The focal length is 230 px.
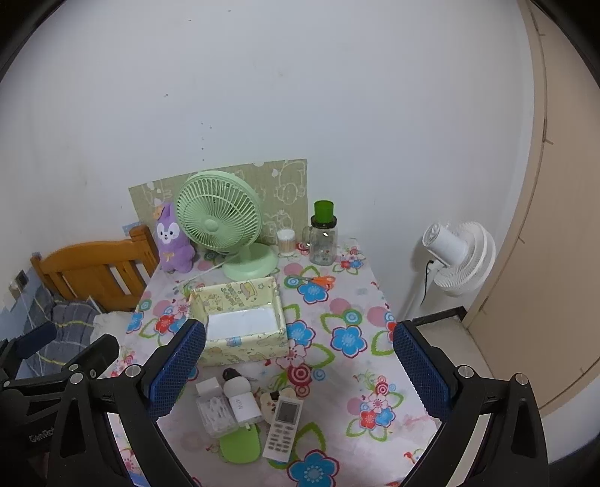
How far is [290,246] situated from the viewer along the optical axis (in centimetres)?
71.4

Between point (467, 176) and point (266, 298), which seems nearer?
point (266, 298)

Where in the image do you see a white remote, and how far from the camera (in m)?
[283, 427], 0.308 m

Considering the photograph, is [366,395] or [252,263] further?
[252,263]

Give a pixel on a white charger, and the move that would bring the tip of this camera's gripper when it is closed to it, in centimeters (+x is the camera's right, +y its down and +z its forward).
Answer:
[244,407], offset (-9.6, 22.8, 20.6)

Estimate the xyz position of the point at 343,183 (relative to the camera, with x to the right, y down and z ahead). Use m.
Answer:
(0.140, -0.230, 0.690)

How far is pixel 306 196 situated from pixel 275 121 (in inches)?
9.99

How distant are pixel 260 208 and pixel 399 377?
46.6 cm

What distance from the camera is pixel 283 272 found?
0.672m

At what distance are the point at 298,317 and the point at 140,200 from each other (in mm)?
639

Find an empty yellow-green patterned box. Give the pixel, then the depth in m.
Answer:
(240,322), 0.518 m

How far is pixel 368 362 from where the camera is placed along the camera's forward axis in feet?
1.402

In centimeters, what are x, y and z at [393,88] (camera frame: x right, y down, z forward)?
(28.2, -49.7, 50.6)

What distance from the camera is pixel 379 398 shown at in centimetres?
36.1

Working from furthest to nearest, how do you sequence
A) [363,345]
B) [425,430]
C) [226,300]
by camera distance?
[226,300] → [363,345] → [425,430]

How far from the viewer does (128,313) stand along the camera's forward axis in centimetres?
63.7

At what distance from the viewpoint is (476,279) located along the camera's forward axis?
58.6 cm

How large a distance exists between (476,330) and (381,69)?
1.488 meters

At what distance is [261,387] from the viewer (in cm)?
39.6

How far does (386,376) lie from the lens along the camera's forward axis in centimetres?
39.5
